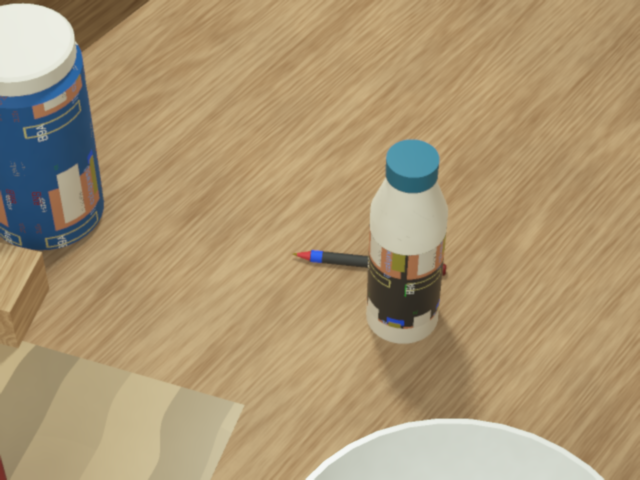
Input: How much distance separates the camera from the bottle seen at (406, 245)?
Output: It's roughly 89.1 cm from the lens.
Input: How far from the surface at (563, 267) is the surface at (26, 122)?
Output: About 35.3 cm.
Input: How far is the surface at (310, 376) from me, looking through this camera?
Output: Estimated at 94.5 cm.
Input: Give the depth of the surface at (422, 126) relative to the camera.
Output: It's roughly 108.7 cm from the lens.
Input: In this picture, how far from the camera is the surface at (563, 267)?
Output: Roughly 100.2 cm.
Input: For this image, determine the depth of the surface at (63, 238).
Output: 99.9 cm.
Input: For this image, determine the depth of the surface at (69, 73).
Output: Depth: 92.1 cm.
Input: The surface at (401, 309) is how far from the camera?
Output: Looks like 93.6 cm.
